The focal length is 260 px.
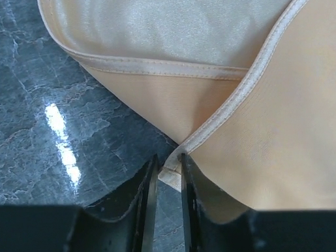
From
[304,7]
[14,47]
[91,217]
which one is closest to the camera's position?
[91,217]

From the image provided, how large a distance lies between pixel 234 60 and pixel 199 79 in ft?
0.08

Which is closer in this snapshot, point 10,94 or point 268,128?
point 10,94

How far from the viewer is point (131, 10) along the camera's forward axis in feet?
0.42

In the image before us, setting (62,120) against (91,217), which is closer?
(91,217)

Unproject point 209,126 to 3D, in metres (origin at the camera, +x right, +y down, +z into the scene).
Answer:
(0.023, 0.000, 0.143)

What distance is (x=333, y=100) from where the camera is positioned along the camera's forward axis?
0.16 m

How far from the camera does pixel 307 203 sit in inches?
7.10

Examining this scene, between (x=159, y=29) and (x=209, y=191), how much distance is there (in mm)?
86

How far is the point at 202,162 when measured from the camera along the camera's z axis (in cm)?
15.4

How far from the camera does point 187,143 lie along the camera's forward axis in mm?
145

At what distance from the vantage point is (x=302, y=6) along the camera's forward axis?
14.4 cm

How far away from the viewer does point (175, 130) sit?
0.476ft

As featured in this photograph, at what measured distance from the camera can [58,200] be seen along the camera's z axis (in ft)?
0.48

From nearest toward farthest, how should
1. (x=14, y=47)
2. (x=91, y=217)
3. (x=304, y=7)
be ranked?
(x=91, y=217) → (x=14, y=47) → (x=304, y=7)

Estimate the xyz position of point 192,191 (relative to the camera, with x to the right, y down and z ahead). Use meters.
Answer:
(0.010, 0.027, 0.105)

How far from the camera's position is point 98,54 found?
0.427ft

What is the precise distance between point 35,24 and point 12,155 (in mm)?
68

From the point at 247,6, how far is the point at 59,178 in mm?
142

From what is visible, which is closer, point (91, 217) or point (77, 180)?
point (91, 217)

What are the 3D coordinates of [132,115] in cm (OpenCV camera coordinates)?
(-2.0, -0.6, 14.3)

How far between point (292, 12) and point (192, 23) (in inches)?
2.31

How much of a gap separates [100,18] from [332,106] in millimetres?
152
